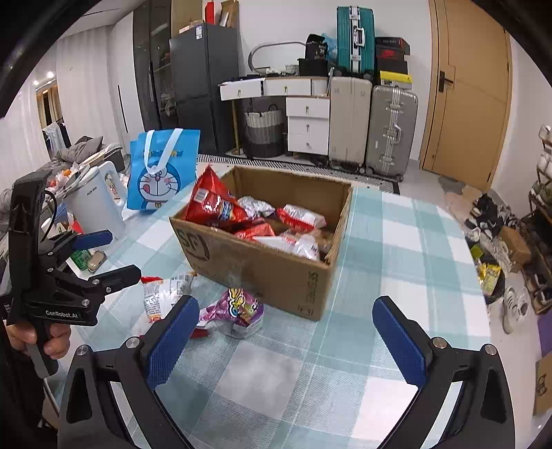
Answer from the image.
Q: Find the distance between the point at (362, 329) and the camera. Answer in a sentence.
A: It's 22.9 cm away.
Q: From the camera's point of view, how much farther is the point at (355, 163) than the point at (115, 173)? Tell me briefly.
A: by 111.1 cm
Q: Camera-to-point at (338, 210) range? Tell me briefly.
A: Roughly 30.5 cm.
